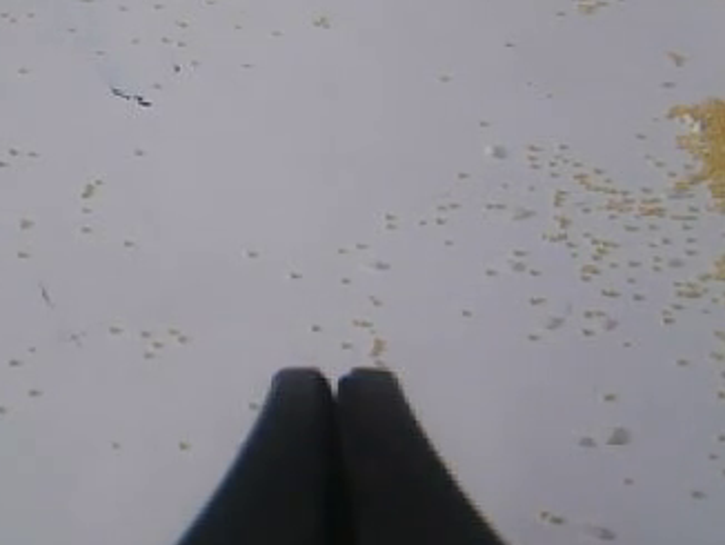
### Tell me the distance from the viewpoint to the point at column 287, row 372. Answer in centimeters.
Approximately 24.9 centimeters

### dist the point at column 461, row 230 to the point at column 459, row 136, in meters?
Approximately 0.032 meters

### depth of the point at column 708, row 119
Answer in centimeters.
Approximately 29.7 centimeters

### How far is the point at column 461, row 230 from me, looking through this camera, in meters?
Approximately 0.278 meters

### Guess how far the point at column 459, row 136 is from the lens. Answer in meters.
Approximately 0.296 meters

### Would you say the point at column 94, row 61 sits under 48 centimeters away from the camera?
Yes

